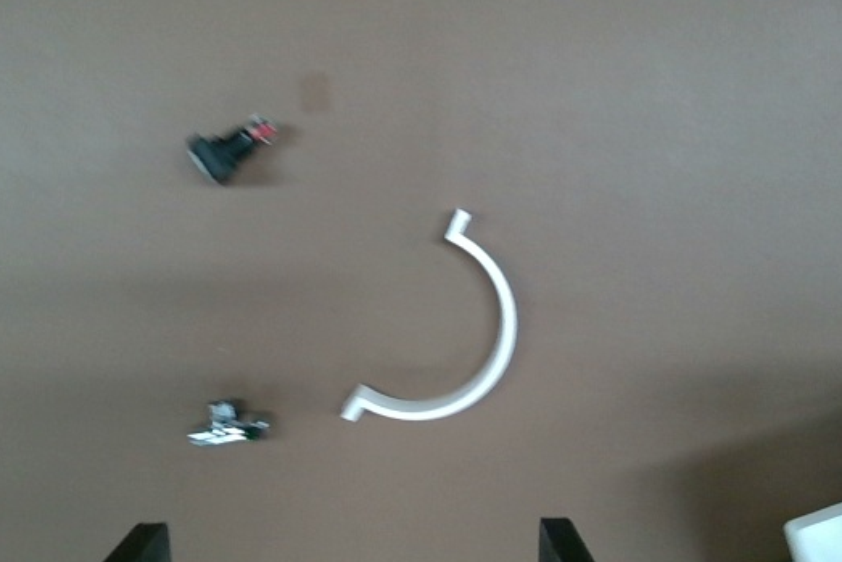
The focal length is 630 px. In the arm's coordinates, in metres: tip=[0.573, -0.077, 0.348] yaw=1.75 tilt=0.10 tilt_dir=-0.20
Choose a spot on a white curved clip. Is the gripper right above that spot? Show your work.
White curved clip: pixel (366, 396)
Going straight down, the gripper lands at: (401, 295)
Gap right in the image ≈ -0.030 m
Gap up in the image ≈ -0.082 m
Image right, in the arm's axes = (cos(yaw), sin(yaw)) = (cos(1.75), sin(1.75)) = (-0.178, 0.984)
Image up, in the arm's axes = (-sin(yaw), cos(yaw)) = (-0.984, -0.178)
Move = gap right × image right + gap up × image up = -0.030 × (-0.178, 0.984) + (-0.082) × (-0.984, -0.178) = (0.086, -0.015) m
Target = tip + move = (0.573, -0.077) + (0.086, -0.015) = (0.659, -0.092) m
Length of the move = √(0.086² + (-0.015)²) = 0.087 m
Lined up (within 0.02 m)? 0.087 ≥ 0.02, so no
